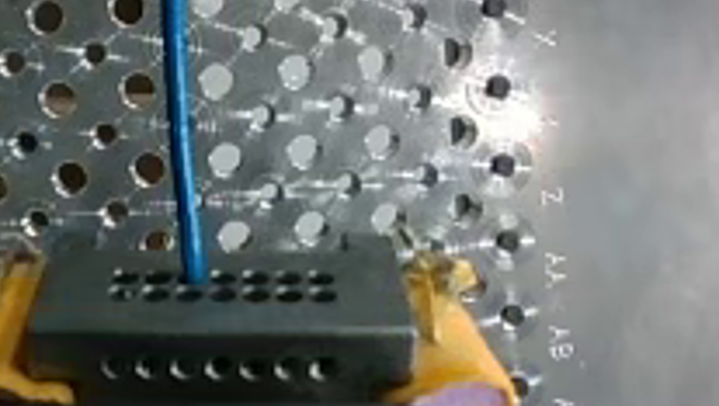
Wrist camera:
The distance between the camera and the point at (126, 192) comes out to 27.6 centimeters.
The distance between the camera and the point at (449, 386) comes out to 11.4 centimeters.
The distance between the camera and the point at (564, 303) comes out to 30.0 centimeters.
